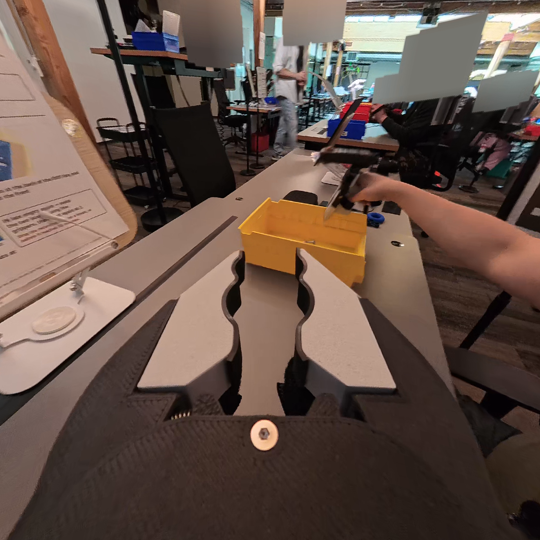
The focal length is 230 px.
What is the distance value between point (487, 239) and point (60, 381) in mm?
763

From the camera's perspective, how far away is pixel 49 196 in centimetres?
32.9

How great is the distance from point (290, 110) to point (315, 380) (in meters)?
4.465

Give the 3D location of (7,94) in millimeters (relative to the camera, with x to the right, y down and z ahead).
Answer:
(-329, -219, 298)

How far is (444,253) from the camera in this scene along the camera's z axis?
1997mm

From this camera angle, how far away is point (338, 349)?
0.073 m

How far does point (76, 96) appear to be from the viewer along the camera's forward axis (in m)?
2.257

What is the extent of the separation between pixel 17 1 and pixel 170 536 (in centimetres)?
330.4

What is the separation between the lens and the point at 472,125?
173.7cm

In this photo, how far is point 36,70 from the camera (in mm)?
2015

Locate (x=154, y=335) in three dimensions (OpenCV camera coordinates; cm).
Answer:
(-3.9, 2.2, 7.9)

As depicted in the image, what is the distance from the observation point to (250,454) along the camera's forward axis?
0.154 feet

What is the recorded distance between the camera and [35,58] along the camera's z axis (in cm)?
198.3

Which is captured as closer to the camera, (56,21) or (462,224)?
(462,224)

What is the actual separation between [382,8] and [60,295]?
7350 millimetres

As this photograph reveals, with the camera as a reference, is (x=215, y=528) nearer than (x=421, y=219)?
Yes

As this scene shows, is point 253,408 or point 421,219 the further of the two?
point 421,219
